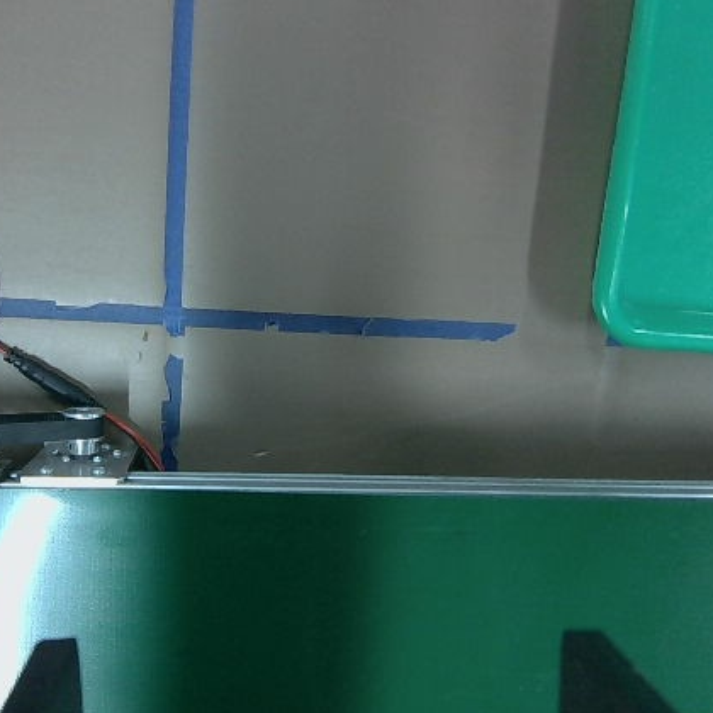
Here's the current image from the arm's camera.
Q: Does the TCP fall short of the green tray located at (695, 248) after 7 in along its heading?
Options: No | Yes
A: Yes
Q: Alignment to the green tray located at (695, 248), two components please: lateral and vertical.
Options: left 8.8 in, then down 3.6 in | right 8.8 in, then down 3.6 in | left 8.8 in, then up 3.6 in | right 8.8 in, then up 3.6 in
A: right 8.8 in, then up 3.6 in
